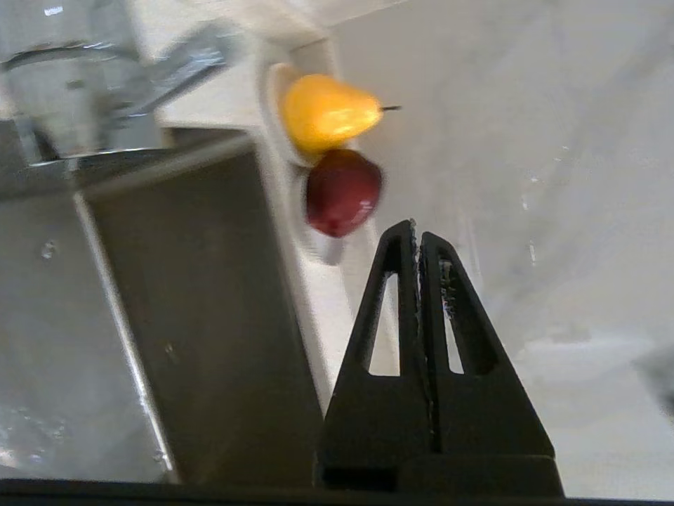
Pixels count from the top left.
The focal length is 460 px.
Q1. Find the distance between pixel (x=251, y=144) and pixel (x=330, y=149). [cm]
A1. I'd say 8.3cm.

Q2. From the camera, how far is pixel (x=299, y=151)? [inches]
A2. Estimated at 18.4in.

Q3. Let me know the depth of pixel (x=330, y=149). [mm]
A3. It's 480mm away.

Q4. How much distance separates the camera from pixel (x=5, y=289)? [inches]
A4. It's 16.6in away.

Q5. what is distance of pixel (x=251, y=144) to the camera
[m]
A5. About 0.441m.

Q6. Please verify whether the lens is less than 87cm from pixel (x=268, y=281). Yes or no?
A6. yes

